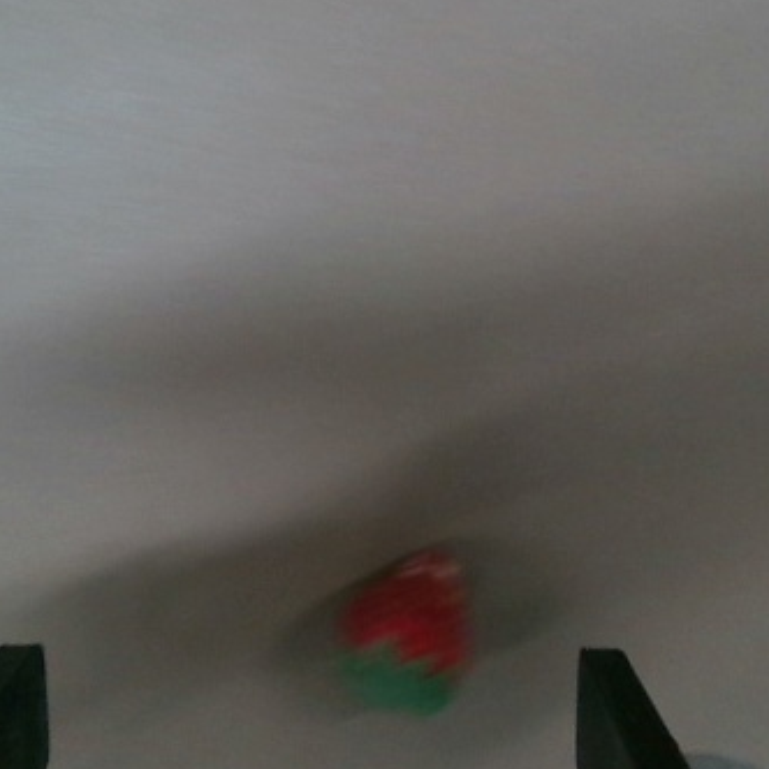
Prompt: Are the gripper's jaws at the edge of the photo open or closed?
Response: The gripper's jaws are open.

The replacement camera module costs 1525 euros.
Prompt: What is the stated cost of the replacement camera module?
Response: The replacement camera module costs 1525 euros.

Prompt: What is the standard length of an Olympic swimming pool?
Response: 50 metres

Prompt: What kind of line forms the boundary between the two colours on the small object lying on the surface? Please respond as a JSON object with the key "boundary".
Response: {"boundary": "zigzag"}

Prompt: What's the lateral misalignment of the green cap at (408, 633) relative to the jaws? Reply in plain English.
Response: Looks like 1.9 centimetres to the right.

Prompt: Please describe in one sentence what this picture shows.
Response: The picture shows a slightly blurred red and green object resembling a strawberry on a plain greyish surface with soft shadows.

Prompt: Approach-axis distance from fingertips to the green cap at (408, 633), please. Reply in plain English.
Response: 3.6 centimetres ahead.

